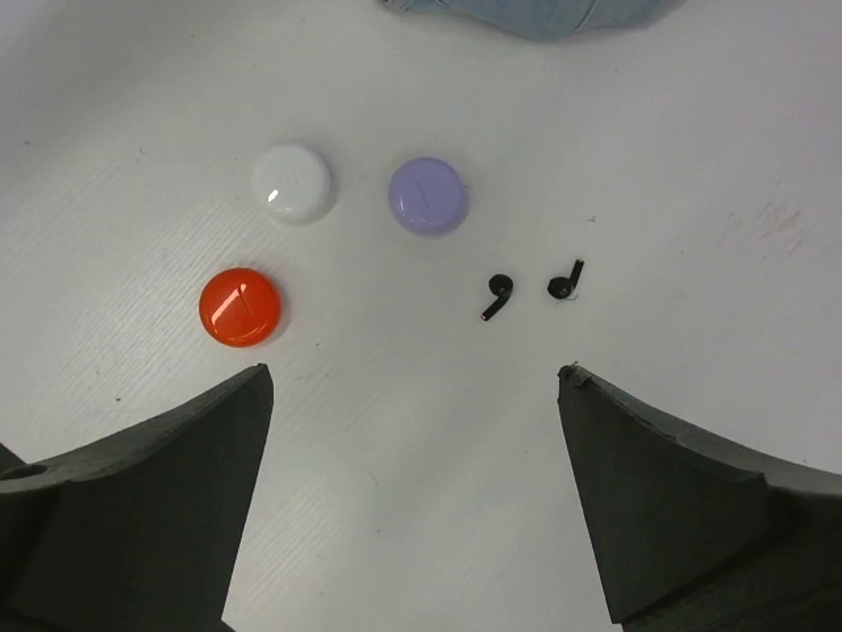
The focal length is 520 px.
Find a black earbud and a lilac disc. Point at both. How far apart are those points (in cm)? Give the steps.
Black earbud: at (501, 286), depth ≈ 34.0 cm
Lilac disc: at (428, 198), depth ≈ 32.3 cm
Difference across the image ≈ 7.3 cm
Depth difference = 34.0 - 32.3 = 1.7 cm
Distance = sqrt(difference across the image^2 + depth difference^2) = sqrt(7.3^2 + 1.7^2) = 7.5 cm
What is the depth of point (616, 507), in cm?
10.8
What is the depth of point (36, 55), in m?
0.315
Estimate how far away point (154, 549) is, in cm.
8.3
